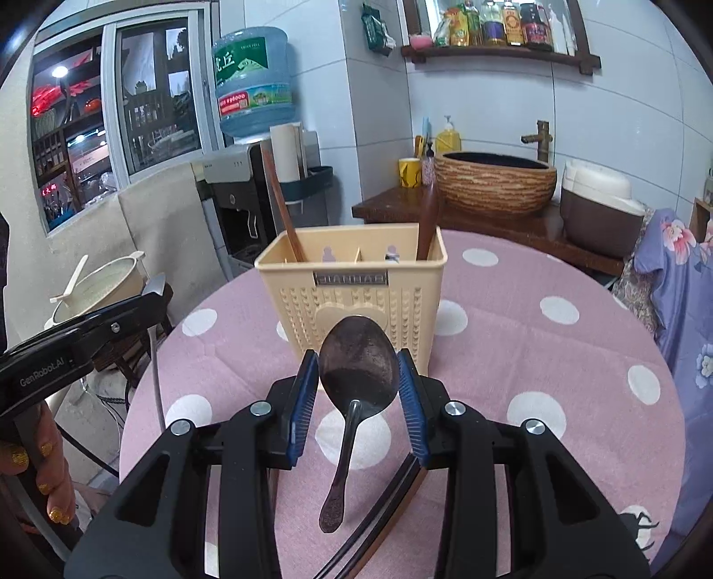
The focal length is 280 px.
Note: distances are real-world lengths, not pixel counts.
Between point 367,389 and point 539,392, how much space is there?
237 millimetres

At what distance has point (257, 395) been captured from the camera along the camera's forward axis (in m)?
0.278

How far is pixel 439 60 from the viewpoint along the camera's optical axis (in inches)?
29.93

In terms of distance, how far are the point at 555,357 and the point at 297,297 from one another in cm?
30.3

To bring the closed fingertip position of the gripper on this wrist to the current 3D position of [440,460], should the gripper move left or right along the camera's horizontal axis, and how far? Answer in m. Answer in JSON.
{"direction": "right", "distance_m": 0.023}

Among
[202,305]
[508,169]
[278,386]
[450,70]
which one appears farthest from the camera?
[450,70]

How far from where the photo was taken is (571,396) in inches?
8.46

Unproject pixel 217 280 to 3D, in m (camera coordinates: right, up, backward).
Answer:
(-0.576, 0.027, -1.026)

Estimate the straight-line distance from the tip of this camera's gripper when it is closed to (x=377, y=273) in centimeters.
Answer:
7.3

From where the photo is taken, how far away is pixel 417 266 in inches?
6.92

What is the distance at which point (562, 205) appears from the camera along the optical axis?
493mm

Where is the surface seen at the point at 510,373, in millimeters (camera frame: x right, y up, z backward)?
(172, -96, -262)

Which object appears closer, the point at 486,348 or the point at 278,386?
the point at 278,386

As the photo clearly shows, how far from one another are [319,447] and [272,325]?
202 mm

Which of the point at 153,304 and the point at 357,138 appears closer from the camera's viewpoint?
the point at 153,304

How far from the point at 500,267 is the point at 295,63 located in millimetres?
909

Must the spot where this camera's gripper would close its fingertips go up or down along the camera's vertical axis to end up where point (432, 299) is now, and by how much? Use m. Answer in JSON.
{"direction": "up", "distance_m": 0.028}

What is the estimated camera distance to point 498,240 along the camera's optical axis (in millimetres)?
533

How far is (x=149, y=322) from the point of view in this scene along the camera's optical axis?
123mm

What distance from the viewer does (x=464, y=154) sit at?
808mm

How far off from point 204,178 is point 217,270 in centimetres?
37.2

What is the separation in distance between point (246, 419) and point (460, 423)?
6.4 centimetres

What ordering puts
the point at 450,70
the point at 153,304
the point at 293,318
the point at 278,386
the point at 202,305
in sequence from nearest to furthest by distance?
the point at 278,386, the point at 153,304, the point at 293,318, the point at 202,305, the point at 450,70

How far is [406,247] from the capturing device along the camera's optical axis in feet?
0.794

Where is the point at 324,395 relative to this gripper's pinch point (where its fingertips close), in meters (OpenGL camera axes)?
(-0.036, -0.078, -0.143)

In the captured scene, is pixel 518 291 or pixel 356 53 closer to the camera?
pixel 518 291

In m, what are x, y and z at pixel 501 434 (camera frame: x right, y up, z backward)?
(0.045, -0.046, -0.068)
